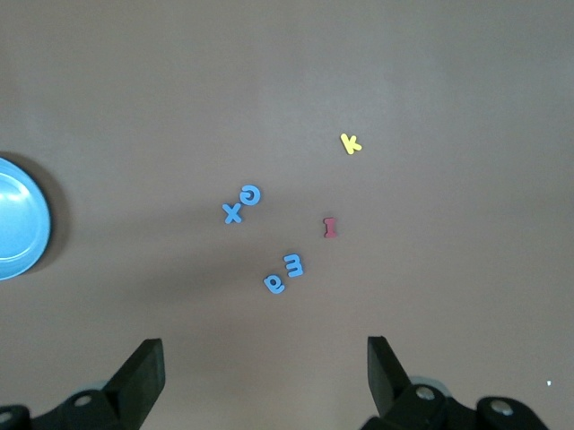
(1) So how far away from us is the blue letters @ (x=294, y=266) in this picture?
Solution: About 22.4 in.
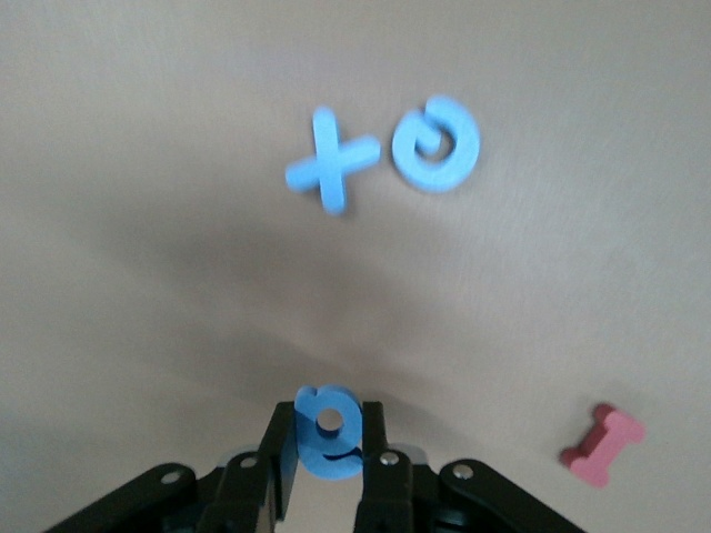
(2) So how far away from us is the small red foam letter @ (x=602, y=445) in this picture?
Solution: About 6.7 in.
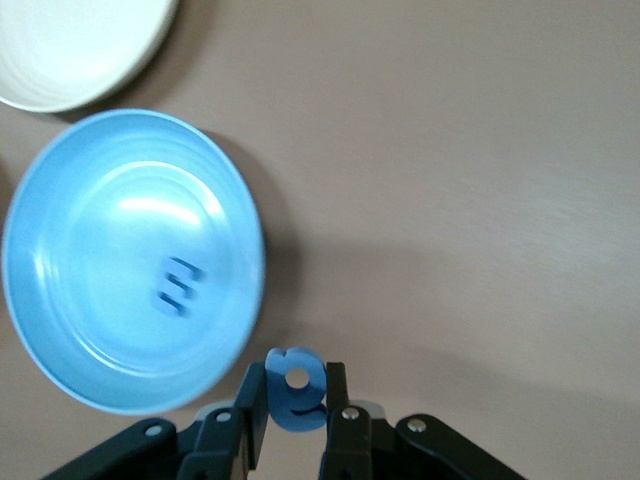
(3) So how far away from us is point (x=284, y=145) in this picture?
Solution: About 10.2 in.
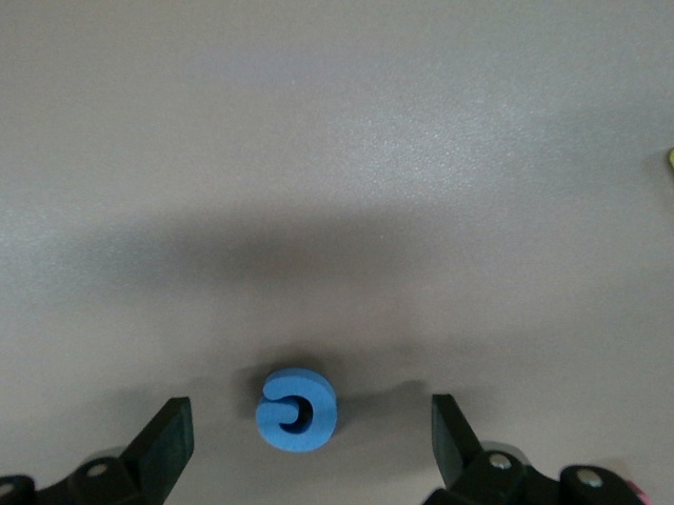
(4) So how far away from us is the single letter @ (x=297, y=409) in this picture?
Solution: About 6.2 in.
